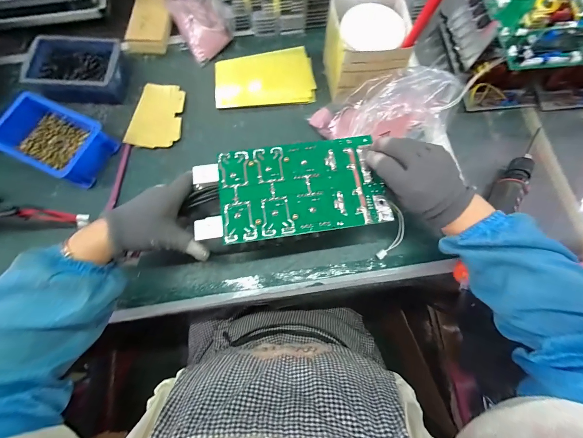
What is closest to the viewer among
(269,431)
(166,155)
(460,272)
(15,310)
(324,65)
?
(269,431)

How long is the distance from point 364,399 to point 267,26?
24.02 inches

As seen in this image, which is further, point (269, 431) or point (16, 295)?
point (16, 295)

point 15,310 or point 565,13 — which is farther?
point 565,13

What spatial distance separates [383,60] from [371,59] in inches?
0.74

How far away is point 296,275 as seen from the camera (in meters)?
0.389

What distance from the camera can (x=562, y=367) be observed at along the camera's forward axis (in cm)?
22.8

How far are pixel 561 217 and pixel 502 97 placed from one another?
0.224 meters

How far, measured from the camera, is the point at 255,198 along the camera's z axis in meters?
0.329

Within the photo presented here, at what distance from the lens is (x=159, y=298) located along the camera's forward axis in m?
0.379

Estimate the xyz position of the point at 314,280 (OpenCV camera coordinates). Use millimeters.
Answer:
(34, 91, 387)

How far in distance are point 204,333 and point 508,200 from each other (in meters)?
0.550

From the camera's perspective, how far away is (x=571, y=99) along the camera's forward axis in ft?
1.513

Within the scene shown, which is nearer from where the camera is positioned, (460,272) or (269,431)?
(269,431)

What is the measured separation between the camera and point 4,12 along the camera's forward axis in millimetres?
476

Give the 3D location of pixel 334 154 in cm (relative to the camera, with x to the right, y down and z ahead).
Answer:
(5.8, -8.6, 34.7)

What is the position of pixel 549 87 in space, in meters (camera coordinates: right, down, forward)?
(0.472, -0.240, 0.476)

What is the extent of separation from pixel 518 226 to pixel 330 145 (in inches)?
9.26

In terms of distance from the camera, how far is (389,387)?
26.3 cm

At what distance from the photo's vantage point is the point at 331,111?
0.427 metres

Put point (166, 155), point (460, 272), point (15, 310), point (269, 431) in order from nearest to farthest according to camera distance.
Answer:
point (269, 431) → point (15, 310) → point (460, 272) → point (166, 155)

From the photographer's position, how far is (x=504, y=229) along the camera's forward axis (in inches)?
11.32

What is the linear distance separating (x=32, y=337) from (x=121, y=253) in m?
0.106
